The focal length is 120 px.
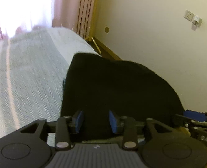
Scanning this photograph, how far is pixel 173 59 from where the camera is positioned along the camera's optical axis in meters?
1.06

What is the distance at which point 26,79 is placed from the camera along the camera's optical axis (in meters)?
0.44

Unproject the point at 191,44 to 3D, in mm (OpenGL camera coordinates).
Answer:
(857, 398, -824)

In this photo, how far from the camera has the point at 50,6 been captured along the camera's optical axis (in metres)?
1.09

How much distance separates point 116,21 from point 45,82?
4.875 ft

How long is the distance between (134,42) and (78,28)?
0.87m

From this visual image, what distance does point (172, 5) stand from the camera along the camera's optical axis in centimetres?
80.5

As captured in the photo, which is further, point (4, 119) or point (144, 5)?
point (144, 5)

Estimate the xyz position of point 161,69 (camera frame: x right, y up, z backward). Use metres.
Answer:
(0.691, 0.175, -1.227)

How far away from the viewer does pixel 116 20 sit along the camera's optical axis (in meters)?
1.52

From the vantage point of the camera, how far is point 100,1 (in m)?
1.58

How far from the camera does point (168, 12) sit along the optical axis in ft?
2.89

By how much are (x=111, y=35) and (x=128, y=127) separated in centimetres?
182.5

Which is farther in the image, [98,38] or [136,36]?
[98,38]

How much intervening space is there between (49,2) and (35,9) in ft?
0.65

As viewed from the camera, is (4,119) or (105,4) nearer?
(4,119)

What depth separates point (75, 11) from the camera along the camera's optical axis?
1351mm

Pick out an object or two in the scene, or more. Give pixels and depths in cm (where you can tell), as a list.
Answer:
- black garment [115,84]
- bed [30,78]: 44.7 cm
